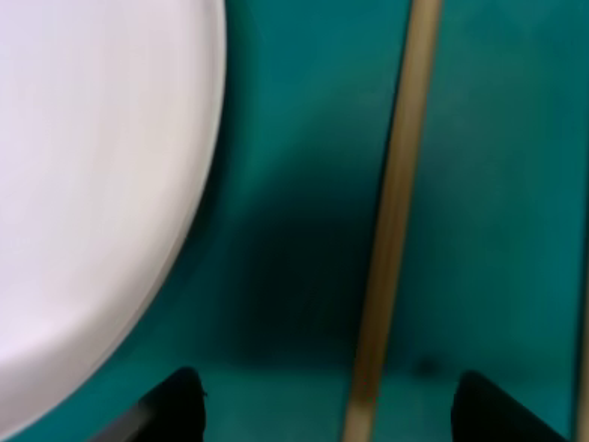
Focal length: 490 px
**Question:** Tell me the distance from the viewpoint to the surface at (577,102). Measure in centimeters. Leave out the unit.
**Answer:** 10.8

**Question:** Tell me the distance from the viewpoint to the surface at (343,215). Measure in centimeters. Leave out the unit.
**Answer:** 11.7

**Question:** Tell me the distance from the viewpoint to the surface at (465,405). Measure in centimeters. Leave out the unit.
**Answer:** 8.7

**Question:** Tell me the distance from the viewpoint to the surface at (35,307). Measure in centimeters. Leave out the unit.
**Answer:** 12.3

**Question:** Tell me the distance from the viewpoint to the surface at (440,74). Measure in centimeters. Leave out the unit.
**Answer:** 11.2

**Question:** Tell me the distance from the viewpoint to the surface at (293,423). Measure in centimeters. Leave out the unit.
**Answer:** 12.0

